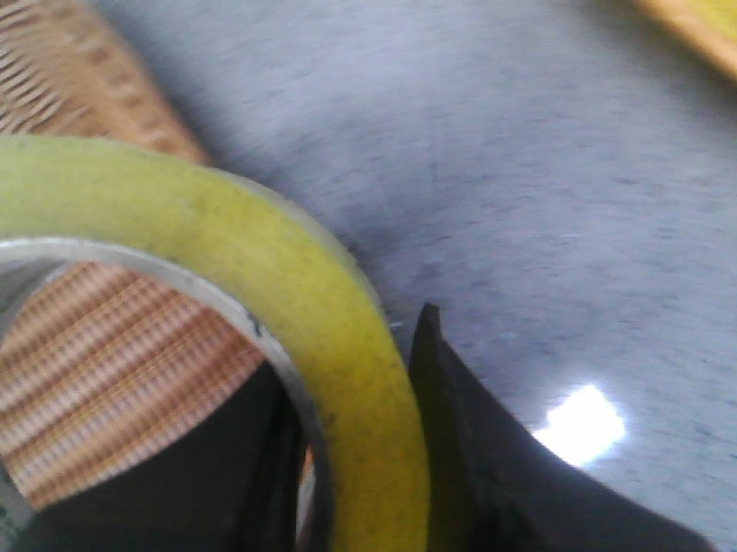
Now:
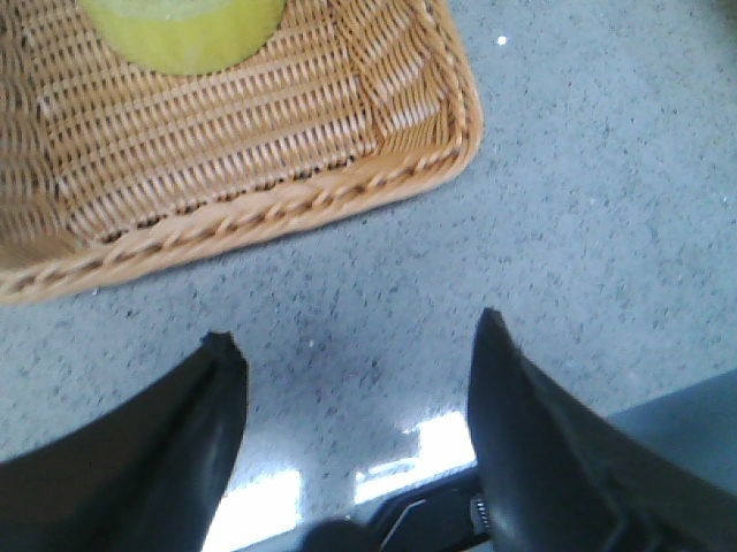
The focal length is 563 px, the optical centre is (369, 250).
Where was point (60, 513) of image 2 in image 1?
on the gripper
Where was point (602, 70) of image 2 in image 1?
[661, 336]
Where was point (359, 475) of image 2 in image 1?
out of view
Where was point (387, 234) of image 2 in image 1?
out of view
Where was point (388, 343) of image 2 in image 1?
out of view
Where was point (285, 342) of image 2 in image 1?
out of view
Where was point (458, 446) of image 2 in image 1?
out of view
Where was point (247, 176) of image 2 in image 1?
out of view
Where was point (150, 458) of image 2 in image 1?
on the gripper
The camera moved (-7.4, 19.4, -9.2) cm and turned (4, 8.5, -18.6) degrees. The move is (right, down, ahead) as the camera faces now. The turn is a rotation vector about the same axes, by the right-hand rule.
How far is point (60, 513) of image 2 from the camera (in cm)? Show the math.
In image 1: it moves with the camera, so can't triangulate
Depth by eye ≈ 6.1 cm
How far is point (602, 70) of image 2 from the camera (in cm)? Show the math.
In image 1: (661, 336)
Lens distortion: small
Corrected for the turn = (661, 336) rotated by (-4, -8.5, 18.6) degrees = (521, 442)
Shift in y = 442 - 70 = 372 px
Pixels from centre = 442 - 250 = 192 px
Depth = (focal length · move down - pixels from centre · move ahead) / shift = (563 · 19.4 - 192 · (-9.2)) / 372 = (10922.2 - (-1766.4)) / 372 = 12688.6 / 372 = 34.1 cm
